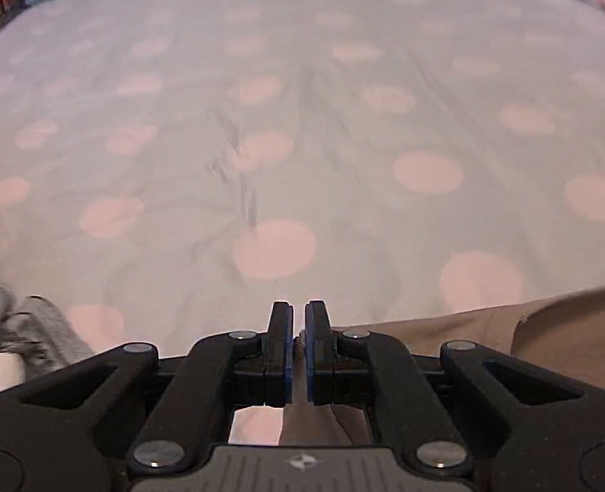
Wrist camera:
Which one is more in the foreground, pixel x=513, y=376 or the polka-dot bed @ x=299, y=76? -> Pixel x=513, y=376
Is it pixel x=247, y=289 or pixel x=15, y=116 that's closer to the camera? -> Pixel x=247, y=289
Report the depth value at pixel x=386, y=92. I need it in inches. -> 23 inches
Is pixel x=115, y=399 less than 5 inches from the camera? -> Yes
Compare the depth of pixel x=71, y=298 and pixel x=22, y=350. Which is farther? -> Pixel x=71, y=298
